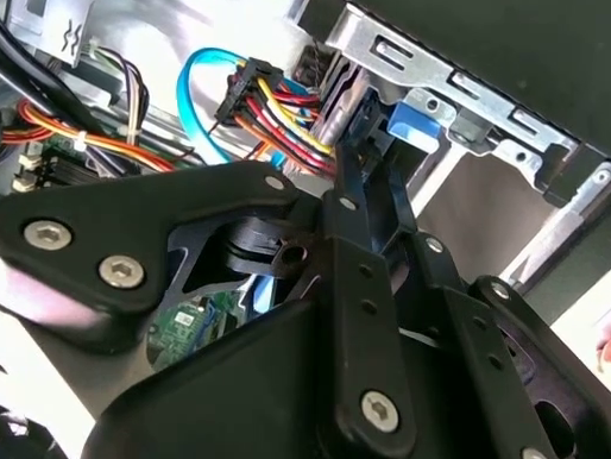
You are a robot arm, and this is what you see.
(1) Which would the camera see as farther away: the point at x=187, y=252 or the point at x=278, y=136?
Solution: the point at x=278, y=136
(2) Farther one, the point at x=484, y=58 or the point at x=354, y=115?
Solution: the point at x=354, y=115
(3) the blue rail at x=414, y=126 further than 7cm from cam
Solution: yes
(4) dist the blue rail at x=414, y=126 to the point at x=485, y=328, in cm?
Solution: 7.3cm
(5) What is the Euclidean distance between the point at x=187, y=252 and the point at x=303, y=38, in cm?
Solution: 22.5cm
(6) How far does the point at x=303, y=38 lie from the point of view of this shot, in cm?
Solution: 28.2cm
